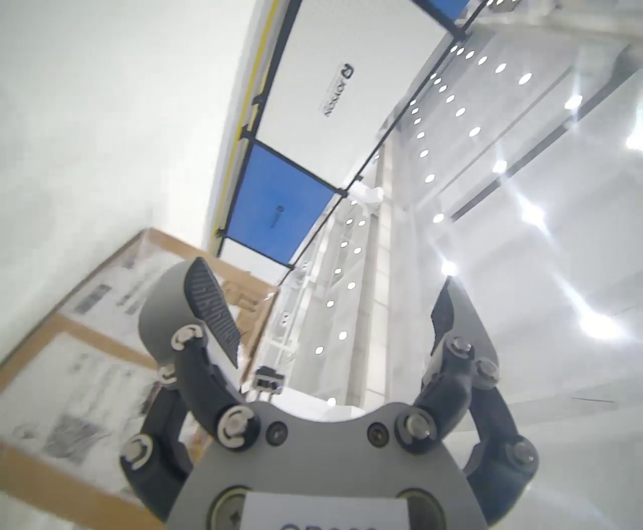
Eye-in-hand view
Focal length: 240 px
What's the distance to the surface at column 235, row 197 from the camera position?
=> 297.1 centimetres
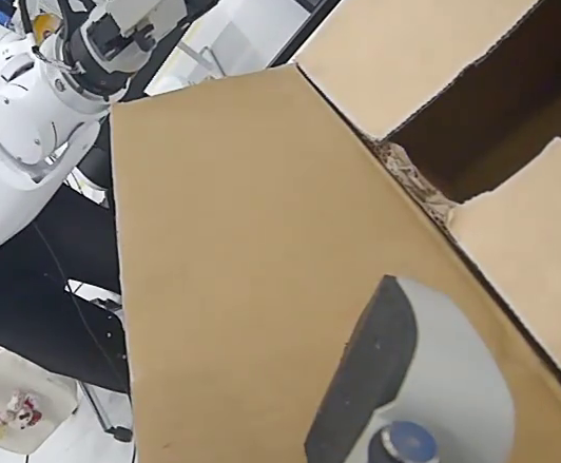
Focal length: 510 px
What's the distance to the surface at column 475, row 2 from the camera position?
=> 25.5 centimetres
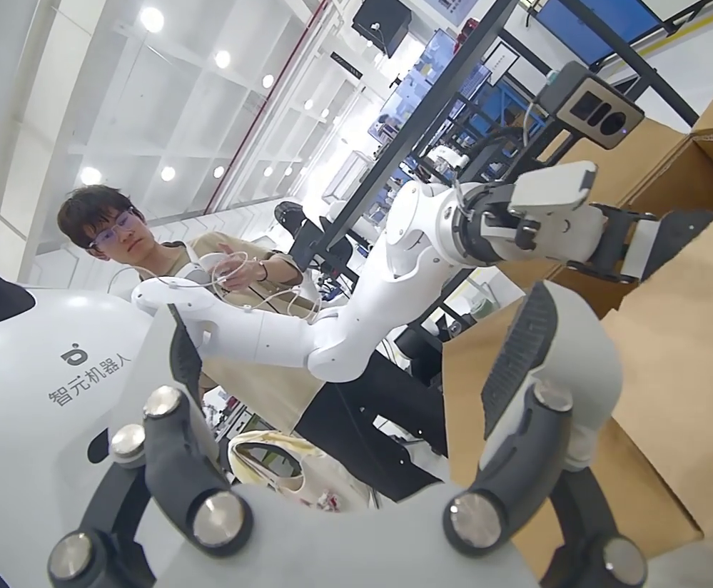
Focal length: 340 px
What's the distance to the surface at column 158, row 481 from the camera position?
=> 6.6 centimetres
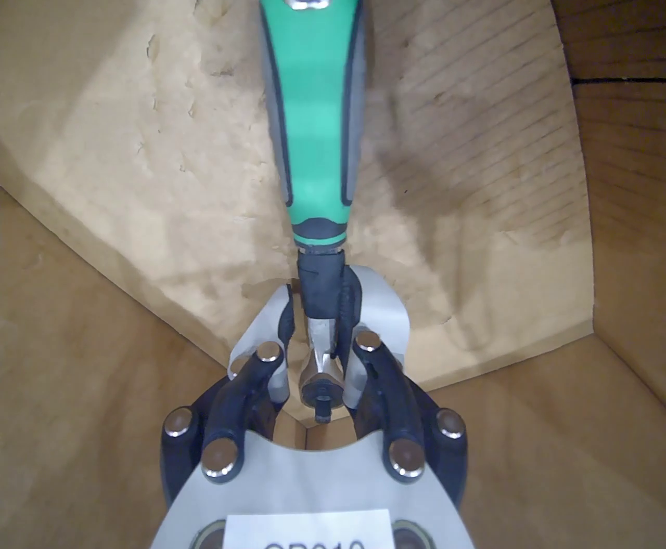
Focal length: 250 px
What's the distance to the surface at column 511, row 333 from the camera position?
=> 14.3 centimetres
